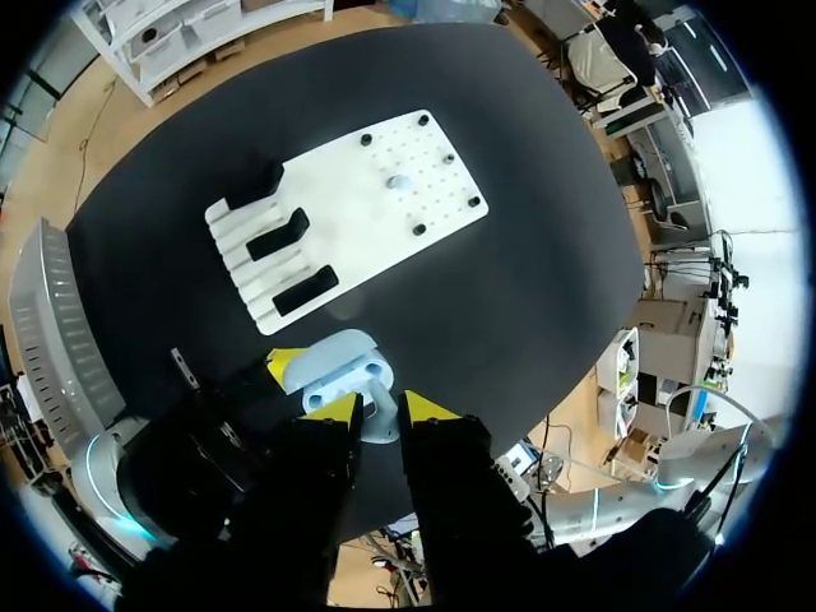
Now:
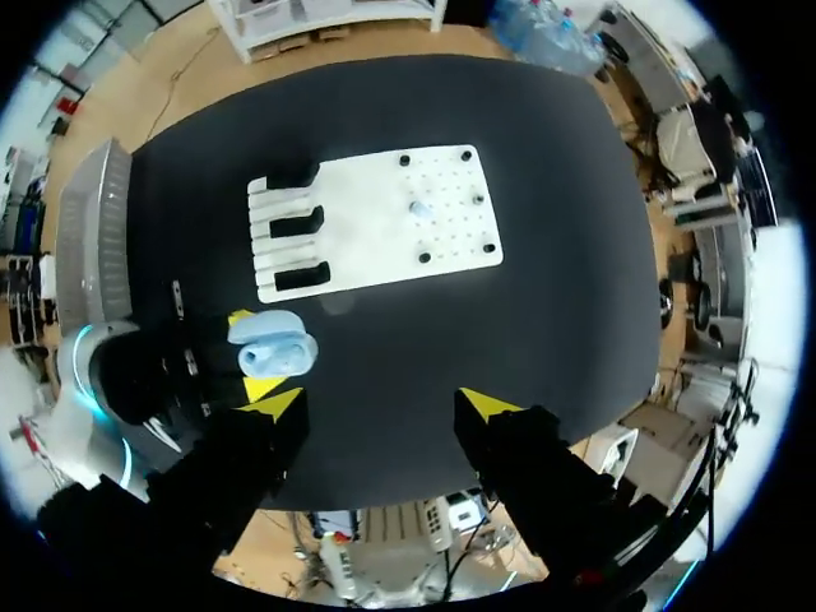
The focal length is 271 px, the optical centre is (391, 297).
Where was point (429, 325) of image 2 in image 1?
[443, 294]
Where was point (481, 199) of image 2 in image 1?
[451, 157]
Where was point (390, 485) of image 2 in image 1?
hidden
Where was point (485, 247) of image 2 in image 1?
[470, 202]
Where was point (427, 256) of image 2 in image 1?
[422, 227]
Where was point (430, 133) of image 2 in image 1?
[380, 107]
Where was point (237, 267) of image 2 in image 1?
[225, 307]
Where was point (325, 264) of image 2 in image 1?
[327, 268]
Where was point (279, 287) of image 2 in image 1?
[283, 311]
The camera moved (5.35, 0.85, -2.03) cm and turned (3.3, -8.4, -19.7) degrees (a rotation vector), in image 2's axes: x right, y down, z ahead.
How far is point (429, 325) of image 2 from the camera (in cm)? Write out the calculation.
In image 1: (443, 294)
Lens distortion: small
Corrected for the turn = (443, 294) rotated by (-3.3, 8.4, 19.7) degrees = (480, 335)
Shift in x = 480 − 429 = 51 px
Pixels from centre = 480 − 391 = 89 px
Depth = (focal length × move right − pixels from centre × move ahead) / shift = (271 × 5.35 − 89 × (-2.03)) / 51 = (1449.85 − (-180.67)) / 51 = 1630.52 / 51 = 32.0 cm
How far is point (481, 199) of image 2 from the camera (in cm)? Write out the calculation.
In image 1: (451, 157)
Lens distortion: too large to triangulate
Depth by eye ≈ 29.5 cm
